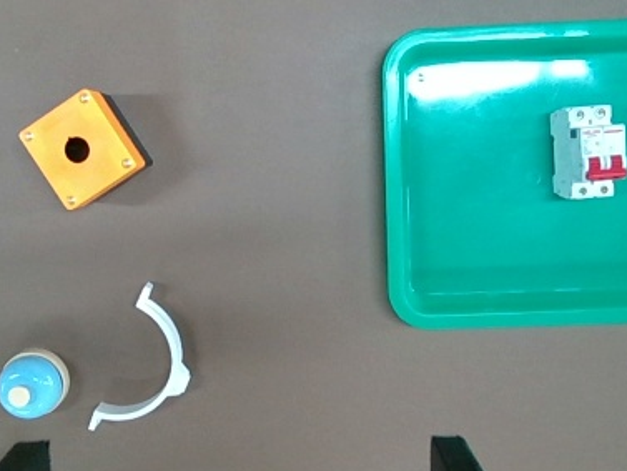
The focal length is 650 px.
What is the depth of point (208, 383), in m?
0.620
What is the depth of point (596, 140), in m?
0.515
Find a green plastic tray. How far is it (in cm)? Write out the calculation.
Location: (488, 250)
Edge pixels: (577, 22), (587, 321)
Size in pixels = √((587 - 577)² + (321 - 22)²) = 299 px
Actual size ≈ 26.1 cm
Distance from the camera = focal length × actual size / size in pixels = 650 × 26.1 / 299 = 56.7 cm
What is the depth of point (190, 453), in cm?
62.8
